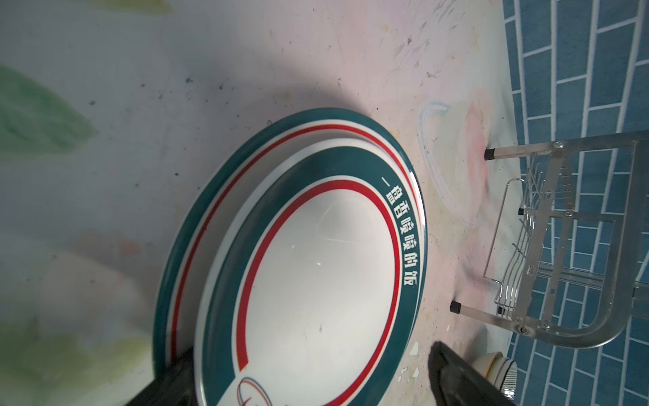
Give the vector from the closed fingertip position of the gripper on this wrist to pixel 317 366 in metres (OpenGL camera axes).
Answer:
(0.000, -0.041, -0.054)

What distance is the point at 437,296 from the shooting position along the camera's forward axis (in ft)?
0.984

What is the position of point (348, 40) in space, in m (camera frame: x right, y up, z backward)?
(0.022, 0.114, -0.156)

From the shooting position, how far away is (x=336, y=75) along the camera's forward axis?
0.153 metres

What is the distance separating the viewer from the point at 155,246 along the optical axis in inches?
3.92

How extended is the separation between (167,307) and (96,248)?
3.4 cm

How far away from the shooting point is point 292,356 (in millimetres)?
136

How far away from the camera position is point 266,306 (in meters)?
0.120

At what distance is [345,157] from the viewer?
0.130 m

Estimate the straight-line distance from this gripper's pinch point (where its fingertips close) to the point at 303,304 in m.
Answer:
0.044

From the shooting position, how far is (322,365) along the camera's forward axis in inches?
5.99

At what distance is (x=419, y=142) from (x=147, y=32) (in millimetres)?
220

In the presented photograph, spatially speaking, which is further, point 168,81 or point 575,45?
point 575,45

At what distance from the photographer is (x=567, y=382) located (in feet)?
2.025

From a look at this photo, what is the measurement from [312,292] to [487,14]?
1.326 ft

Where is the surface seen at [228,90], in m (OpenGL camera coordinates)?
(-0.044, 0.058, -0.111)

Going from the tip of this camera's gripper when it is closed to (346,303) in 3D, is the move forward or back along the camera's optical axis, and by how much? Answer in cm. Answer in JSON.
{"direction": "forward", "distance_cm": 6.7}

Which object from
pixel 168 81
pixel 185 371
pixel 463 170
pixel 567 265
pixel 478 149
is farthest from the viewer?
pixel 567 265

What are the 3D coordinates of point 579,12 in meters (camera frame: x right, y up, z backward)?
(0.373, 0.274, -0.326)

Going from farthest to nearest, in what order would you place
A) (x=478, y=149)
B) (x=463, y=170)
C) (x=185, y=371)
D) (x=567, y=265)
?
(x=567, y=265)
(x=478, y=149)
(x=463, y=170)
(x=185, y=371)

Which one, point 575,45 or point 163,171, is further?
point 575,45

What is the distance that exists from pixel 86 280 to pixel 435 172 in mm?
290

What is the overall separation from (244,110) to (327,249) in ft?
0.288

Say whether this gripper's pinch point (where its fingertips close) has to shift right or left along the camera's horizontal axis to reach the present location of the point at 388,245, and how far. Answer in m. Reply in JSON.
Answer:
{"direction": "right", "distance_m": 0.056}

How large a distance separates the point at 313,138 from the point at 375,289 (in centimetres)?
11.8

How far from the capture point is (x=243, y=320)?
10.8 centimetres

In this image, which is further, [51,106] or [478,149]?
[478,149]
